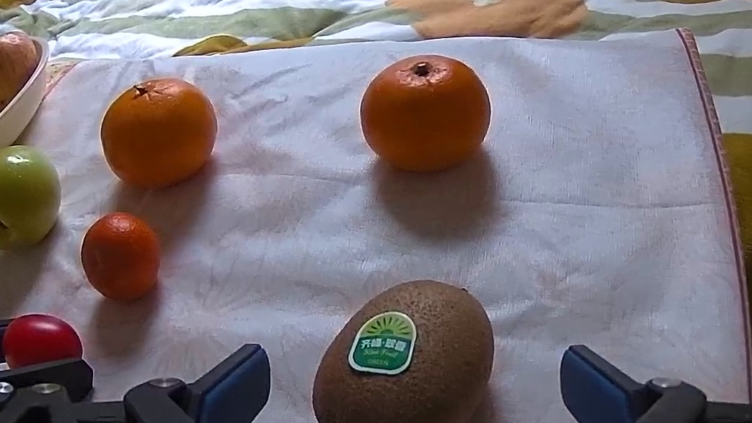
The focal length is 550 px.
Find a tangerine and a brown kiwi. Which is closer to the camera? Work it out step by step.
Tangerine: at (426, 108), depth ≈ 22.2 cm
Brown kiwi: at (377, 419), depth ≈ 13.5 cm
Comparison: 13.5 < 22.2
Closer to the camera: brown kiwi
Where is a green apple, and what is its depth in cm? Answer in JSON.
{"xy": [15, 191], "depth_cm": 21.3}
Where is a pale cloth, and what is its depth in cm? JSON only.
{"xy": [589, 227], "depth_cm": 21.1}
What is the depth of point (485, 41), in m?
0.318
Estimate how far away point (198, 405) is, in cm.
9.3
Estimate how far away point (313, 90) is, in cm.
29.8
